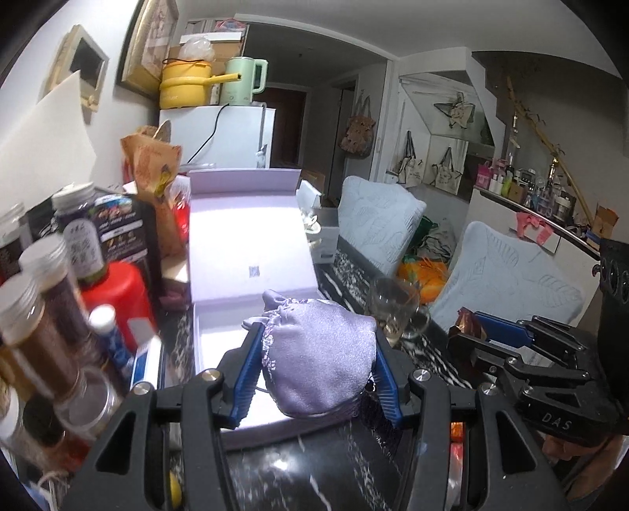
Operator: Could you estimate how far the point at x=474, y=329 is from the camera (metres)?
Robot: 0.153 m
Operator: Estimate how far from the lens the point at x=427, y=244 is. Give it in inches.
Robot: 79.0 in
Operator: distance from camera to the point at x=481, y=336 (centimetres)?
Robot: 14.8 cm
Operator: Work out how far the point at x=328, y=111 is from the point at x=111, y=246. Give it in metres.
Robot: 3.474 m
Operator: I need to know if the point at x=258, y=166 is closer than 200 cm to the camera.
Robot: yes
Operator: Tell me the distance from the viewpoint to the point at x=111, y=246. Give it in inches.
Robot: 10.4 in
